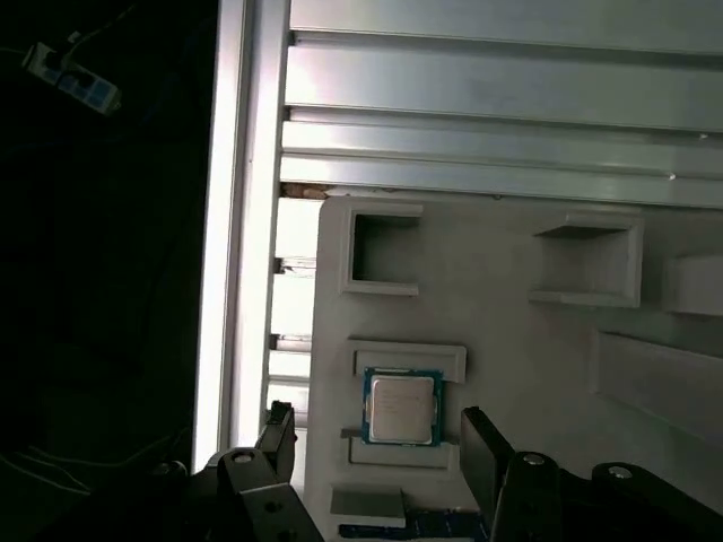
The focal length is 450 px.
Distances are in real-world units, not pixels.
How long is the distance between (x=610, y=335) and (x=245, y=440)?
0.190 meters

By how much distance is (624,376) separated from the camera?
0.201 m

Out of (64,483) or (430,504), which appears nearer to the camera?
(430,504)

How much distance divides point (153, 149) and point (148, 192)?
105mm

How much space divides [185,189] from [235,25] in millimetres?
917

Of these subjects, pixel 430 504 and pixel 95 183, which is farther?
pixel 95 183

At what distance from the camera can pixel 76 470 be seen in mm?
1090

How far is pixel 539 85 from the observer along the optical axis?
232mm

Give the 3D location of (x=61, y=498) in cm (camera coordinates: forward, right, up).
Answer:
(109.3, -73.6, -54.1)

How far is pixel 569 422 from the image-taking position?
0.741 feet

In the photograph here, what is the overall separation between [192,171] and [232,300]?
3.100 ft

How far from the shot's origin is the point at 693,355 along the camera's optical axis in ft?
0.520

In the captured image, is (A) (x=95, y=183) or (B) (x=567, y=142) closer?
(B) (x=567, y=142)

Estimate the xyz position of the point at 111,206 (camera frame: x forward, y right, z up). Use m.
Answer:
(1.073, -0.599, 0.178)

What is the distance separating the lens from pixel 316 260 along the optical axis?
0.750 ft

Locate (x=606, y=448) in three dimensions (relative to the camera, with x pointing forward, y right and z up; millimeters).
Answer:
(226, 126, -86)

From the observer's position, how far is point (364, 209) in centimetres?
18.9

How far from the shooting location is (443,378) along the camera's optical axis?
21.7 cm

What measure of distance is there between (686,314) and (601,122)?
0.108m

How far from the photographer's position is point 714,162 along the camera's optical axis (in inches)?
9.09

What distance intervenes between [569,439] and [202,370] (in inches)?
7.57
